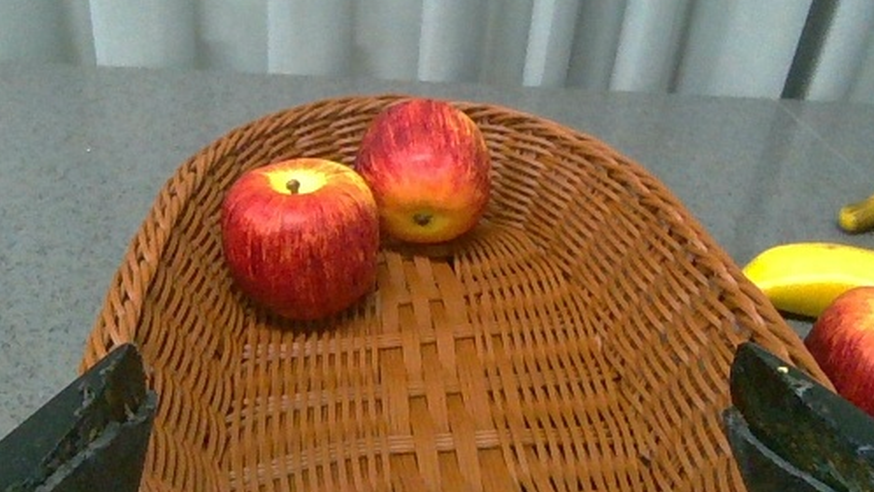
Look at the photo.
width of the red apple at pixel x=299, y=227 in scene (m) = 0.068
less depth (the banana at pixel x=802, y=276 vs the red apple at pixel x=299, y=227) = red apple
